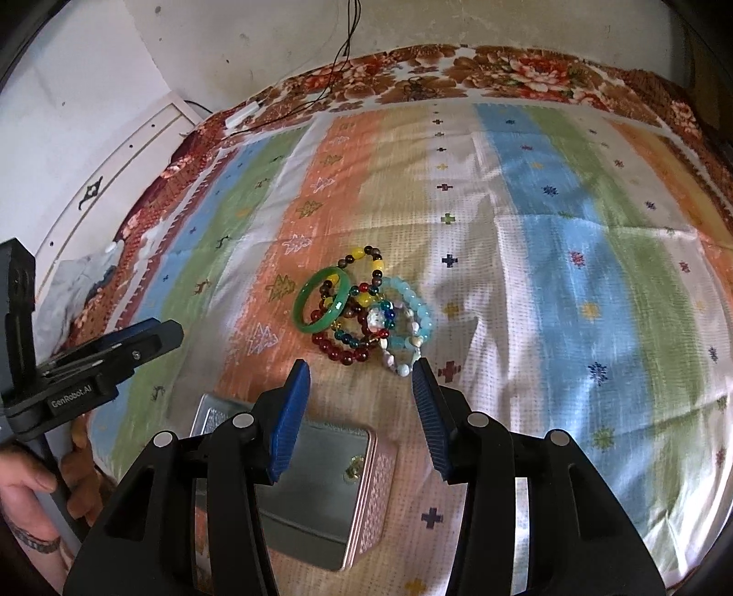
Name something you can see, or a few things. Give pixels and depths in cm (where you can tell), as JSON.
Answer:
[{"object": "open metal tin", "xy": [315, 490], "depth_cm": 18.4}, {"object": "white cabinet", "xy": [114, 183]}, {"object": "red bead bracelet", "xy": [341, 353]}, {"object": "green bangle", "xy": [320, 305]}]

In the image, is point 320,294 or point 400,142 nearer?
point 320,294

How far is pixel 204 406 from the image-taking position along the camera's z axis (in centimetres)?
18.3

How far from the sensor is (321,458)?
0.20 m

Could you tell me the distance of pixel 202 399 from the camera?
183 mm

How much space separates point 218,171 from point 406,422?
0.72m

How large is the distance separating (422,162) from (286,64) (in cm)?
83.9

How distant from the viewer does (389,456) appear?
168 millimetres

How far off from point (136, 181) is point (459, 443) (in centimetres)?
120.3

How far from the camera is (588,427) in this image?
152 millimetres

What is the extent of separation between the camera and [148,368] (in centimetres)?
30.3

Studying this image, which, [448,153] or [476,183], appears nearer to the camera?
[476,183]

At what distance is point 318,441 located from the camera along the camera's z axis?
0.21 meters

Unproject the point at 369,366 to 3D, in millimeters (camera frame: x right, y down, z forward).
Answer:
(3, 57, 239)

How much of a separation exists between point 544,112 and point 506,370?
0.56m

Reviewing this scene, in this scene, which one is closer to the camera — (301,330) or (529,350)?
(529,350)

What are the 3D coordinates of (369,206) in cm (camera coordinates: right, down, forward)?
(0.4, -12.2, 35.2)

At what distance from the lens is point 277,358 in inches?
10.42
